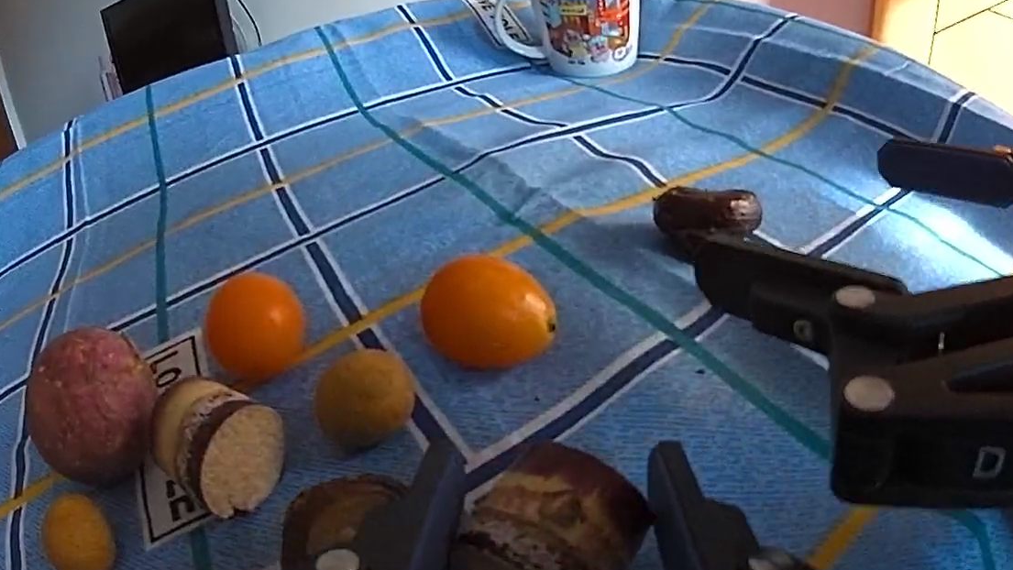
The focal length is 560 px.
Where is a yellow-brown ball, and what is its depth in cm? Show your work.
Position in the image: (365, 398)
Edges: (341, 357), (387, 440)
Size in pixels = sqrt((387 - 341)^2 + (440 - 357)^2) = 95 px
Physical size ≈ 2.6 cm
Depth = focal length * physical size / size in pixels = 560 * 2.6 / 95 = 15.3 cm
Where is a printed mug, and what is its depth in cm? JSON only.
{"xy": [585, 11], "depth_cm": 37.3}
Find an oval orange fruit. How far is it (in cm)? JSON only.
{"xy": [489, 311], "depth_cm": 15.9}
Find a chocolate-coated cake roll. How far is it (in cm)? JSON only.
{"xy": [557, 538], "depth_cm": 9.6}
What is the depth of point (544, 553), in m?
0.095
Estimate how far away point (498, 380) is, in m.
0.169
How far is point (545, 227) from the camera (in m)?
0.228
